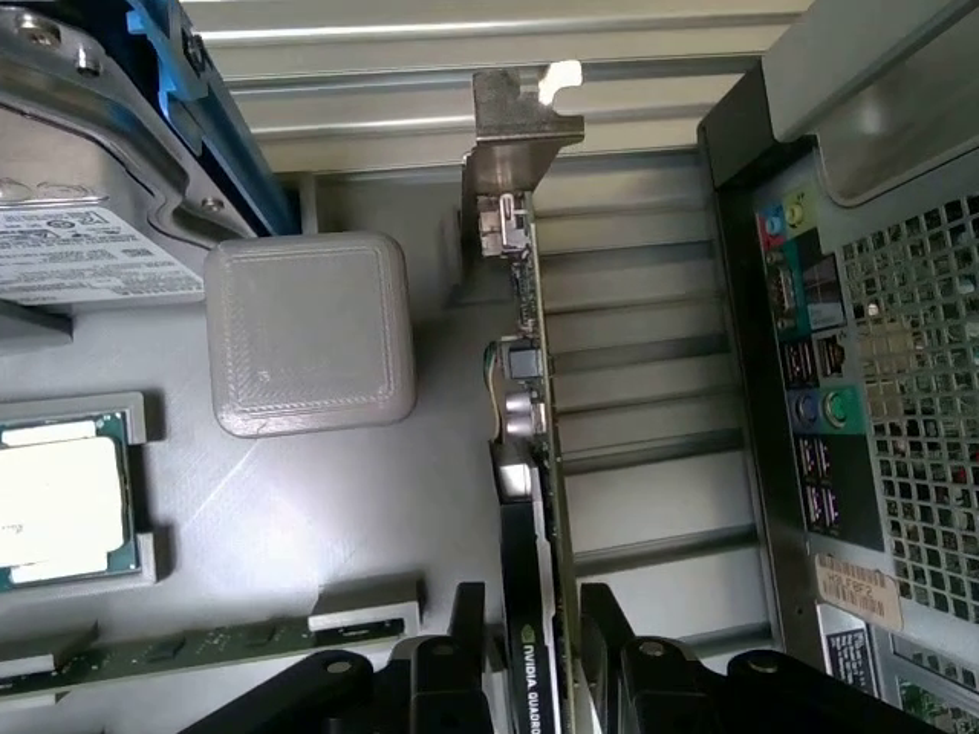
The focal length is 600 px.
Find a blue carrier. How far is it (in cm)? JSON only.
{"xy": [233, 141], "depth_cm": 12.6}
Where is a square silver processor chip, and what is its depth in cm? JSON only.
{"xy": [55, 511], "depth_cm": 19.4}
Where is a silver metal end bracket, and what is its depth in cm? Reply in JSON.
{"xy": [514, 138], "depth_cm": 10.2}
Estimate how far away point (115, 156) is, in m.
0.103
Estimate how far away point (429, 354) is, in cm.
22.6
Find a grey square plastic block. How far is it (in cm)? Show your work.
Location: (311, 334)
Edges: (209, 342), (410, 325)
Size in pixels = √((410 - 209)² + (342 - 325)²) = 202 px
Real size ≈ 2.8 cm
Depth = focal length · real size / size in pixels = 600 · 2.8 / 202 = 8.3 cm
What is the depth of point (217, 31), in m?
0.233
